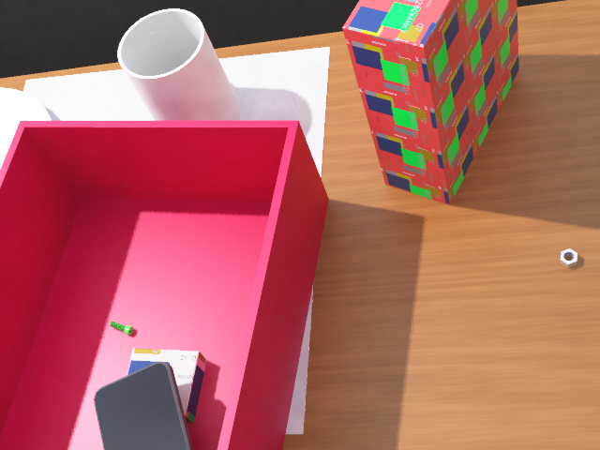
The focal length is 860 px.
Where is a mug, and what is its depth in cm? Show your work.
Location: (184, 84)
Endpoints: (138, 92), (216, 56)
Size in pixels = sqrt((216 - 138)^2 + (92 - 56)^2) = 86 px
Real size ≈ 8.0 cm
Depth = focal length * real size / size in pixels = 860 * 8.0 / 86 = 80.0 cm
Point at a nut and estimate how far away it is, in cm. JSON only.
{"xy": [571, 254], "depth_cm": 70.3}
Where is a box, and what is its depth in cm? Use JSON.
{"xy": [431, 83], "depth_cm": 62.1}
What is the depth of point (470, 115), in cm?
72.5
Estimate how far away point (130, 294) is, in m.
0.785
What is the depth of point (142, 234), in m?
0.816
